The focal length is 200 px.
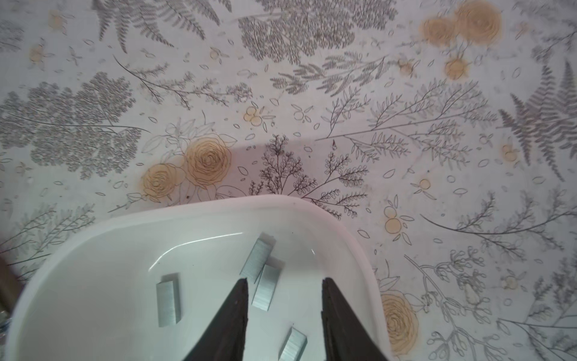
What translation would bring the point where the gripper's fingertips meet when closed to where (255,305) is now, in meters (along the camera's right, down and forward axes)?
(-0.020, 0.037, 0.050)

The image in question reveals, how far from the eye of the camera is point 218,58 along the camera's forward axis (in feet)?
0.608

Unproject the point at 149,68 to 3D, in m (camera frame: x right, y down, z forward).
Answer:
(-0.123, -0.091, 0.184)

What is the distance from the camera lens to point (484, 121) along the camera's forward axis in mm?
175

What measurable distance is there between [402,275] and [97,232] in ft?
0.626

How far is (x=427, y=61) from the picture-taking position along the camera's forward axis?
0.608 feet

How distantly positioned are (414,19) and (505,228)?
7.42 inches

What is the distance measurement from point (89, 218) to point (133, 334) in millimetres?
90

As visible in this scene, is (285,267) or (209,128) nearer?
(285,267)

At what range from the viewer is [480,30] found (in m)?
0.191

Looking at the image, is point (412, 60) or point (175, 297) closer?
point (175, 297)

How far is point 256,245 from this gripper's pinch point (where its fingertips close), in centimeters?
5.9

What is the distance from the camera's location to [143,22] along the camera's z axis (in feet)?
0.630

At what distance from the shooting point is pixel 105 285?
0.120 m

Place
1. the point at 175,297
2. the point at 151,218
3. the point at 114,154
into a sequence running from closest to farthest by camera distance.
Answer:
the point at 151,218 < the point at 175,297 < the point at 114,154

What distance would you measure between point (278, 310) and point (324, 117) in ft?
0.480

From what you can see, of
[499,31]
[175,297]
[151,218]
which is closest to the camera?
[151,218]

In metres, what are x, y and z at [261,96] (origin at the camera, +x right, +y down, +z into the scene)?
(-0.021, -0.065, 0.179)

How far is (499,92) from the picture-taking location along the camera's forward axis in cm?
18.0

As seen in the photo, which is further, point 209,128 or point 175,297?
point 209,128

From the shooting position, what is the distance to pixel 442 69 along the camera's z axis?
7.25 inches

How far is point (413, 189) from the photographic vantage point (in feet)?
0.539

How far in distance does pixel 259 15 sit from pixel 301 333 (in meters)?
0.254

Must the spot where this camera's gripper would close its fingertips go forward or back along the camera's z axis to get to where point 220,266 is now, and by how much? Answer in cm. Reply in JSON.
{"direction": "forward", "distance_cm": 5.7}

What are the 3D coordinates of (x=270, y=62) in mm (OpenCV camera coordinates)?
(-13, -96, 185)

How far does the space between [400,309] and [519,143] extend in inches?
6.54

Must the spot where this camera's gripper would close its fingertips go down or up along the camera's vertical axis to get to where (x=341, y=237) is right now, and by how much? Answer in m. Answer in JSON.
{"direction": "up", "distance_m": 0.023}
